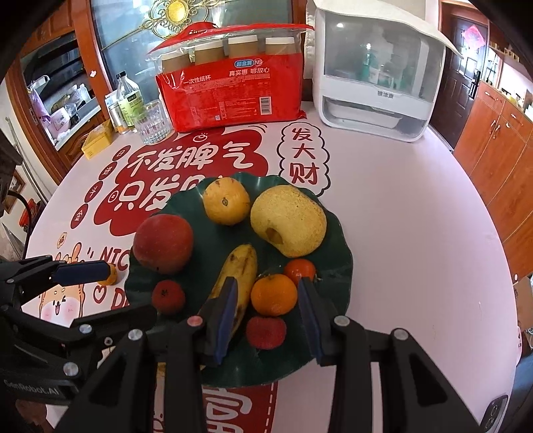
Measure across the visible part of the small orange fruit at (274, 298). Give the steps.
True span ≈ 3.4 cm
Edge pixels: (268, 275), (279, 315)
Span in pixels = √((279 − 268)² + (315 − 275)²) = 41 px
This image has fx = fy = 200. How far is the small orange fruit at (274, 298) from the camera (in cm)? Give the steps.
Distance = focal length × true span / span in pixels = 200 × 3.4 / 41 = 16.6 cm
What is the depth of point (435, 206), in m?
0.24
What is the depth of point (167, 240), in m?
0.17
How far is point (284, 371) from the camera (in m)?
0.13
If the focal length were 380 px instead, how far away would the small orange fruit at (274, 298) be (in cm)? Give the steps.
Distance = focal length × true span / span in pixels = 380 × 3.4 / 41 = 31.5 cm
